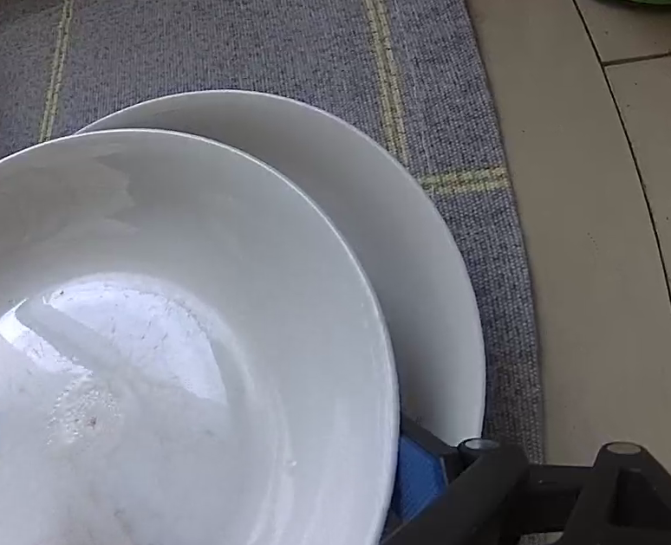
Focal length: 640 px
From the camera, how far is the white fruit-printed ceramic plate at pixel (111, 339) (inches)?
Maybe 6.4 inches.
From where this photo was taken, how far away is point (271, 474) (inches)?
Looks like 5.5 inches.
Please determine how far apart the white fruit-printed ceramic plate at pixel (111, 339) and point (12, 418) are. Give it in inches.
I'd say 1.5 inches.
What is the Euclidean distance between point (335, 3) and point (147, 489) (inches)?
Straight line: 7.0 inches.
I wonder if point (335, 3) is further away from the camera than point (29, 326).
Yes.
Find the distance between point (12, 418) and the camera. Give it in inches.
Point (12, 418) sits about 6.3 inches away.
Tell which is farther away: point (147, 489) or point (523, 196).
Point (523, 196) is the farther one.
